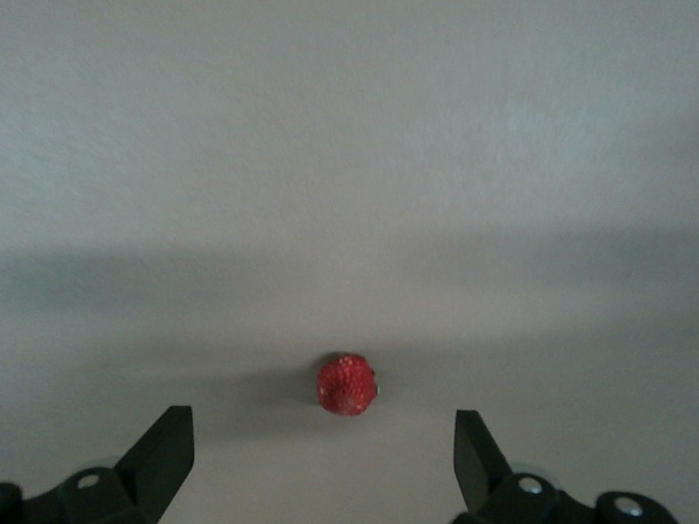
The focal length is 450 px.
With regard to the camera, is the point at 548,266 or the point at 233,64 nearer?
the point at 233,64

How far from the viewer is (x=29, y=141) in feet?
0.705

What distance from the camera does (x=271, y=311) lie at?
0.232 meters

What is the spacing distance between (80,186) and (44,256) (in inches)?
1.59

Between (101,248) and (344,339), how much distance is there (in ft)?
0.433

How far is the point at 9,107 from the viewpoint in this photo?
0.213 m

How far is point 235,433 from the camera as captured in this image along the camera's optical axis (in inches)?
9.45

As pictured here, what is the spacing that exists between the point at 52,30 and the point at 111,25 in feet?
0.090

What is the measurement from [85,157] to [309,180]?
0.110m

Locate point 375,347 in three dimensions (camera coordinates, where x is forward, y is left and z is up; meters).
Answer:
(0.238, -0.014, -0.046)

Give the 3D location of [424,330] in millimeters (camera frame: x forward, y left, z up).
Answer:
(238, -40, -37)

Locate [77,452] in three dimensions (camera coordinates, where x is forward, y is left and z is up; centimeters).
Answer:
(23.7, 14.6, -10.3)

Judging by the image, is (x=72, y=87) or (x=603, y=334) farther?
(x=603, y=334)

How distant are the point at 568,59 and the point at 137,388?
281mm

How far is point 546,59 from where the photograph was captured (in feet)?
0.732

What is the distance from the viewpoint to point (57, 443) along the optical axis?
0.773 ft

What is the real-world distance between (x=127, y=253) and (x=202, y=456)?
0.381 feet

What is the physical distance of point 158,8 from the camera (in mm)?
210

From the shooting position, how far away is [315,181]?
8.85 inches

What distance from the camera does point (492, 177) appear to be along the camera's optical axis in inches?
9.03
